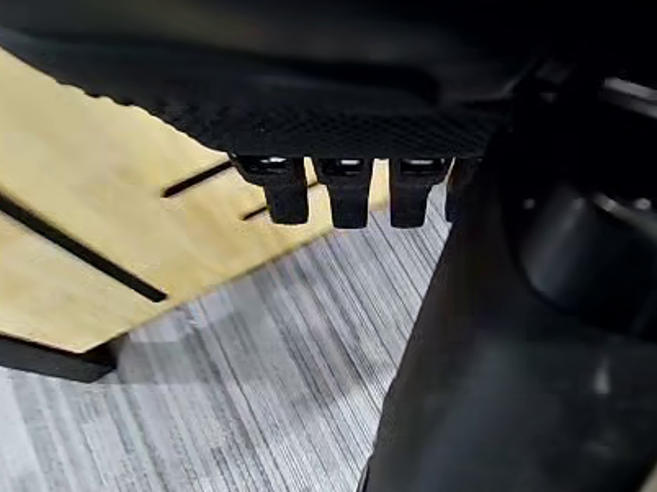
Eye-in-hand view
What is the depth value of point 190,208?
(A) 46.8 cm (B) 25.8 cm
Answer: A
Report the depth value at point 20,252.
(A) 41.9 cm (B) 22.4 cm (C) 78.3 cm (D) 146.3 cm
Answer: A
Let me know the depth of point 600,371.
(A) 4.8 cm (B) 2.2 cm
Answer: A
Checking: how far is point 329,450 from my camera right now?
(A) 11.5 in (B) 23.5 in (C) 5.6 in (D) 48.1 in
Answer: B
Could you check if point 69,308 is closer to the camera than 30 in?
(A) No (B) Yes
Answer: B
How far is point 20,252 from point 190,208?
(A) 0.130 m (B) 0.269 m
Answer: A
